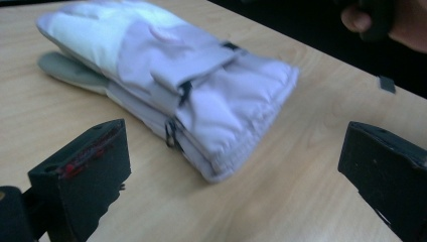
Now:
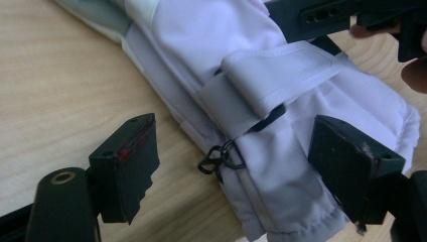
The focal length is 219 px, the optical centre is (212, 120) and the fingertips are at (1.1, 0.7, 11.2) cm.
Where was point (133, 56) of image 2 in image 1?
[115, 98]
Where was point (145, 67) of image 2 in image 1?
[122, 100]
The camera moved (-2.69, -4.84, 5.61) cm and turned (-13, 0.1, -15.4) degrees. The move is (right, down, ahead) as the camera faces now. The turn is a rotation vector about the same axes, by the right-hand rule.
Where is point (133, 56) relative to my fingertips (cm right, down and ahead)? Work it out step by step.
Match in image 1: (115, 98)
Lens distortion: small
Corrected for the turn = (115, 98) rotated by (13, -0.1, 15.4) degrees = (125, 19)
Parallax in y = 19 - 56 = -37 px
Pixels from centre = 19 - 120 = -101 px
Depth = (focal length * move down - pixels from centre * move ahead) / parallax = (219 * (-4.84) - (-101) * 5.61) / (-37) = (-1059.96 - (-566.61)) / (-37) = -493.35 / (-37) = 13.3 cm
Right of the camera = (x - centre x) * depth / focal length = (133 - 212) * 13.3 / 219 = -4.8 cm
Down from the camera = (y - centre y) * depth / focal length = (56 - 120) * 13.3 / 219 = -3.9 cm
Offset = (right, down, depth) - fingertips = (-4.8, -3.9, 13.3) - (1.1, 0.7, 11.2) = (-5.9, -4.6, 2.1) cm
Would the fingertips close on that exact spot? no
